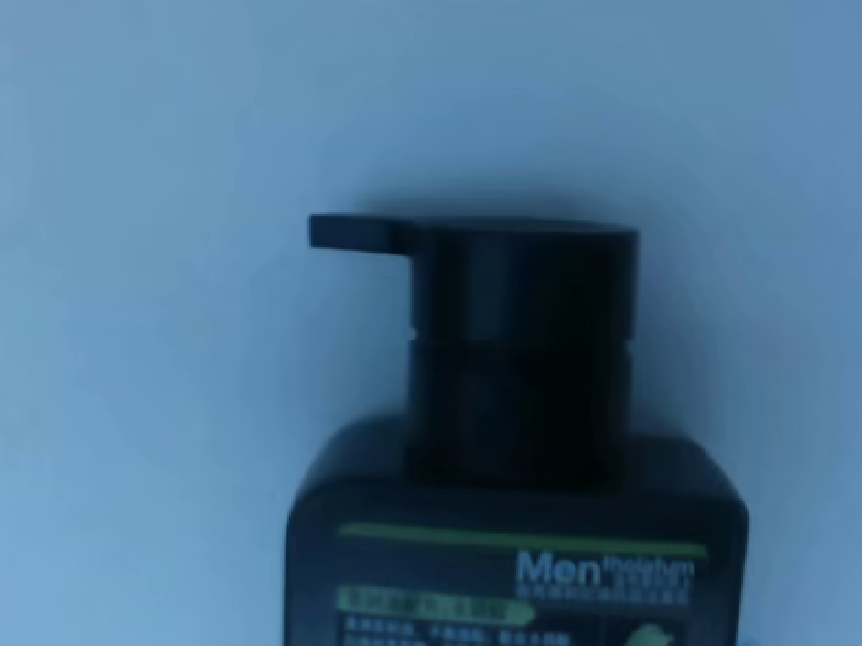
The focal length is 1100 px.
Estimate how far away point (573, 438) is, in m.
0.15
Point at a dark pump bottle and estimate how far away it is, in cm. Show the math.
Position in the image: (517, 570)
Edge pixels: (288, 541), (744, 547)
Size in the image = sqrt((744 - 288)^2 + (547 - 541)^2) = 456 px
True size ≈ 6.2 cm
Depth = focal length * true size / size in the image = 1100 * 6.2 / 456 = 15.0 cm
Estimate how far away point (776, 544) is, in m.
0.19
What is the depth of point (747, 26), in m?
0.17
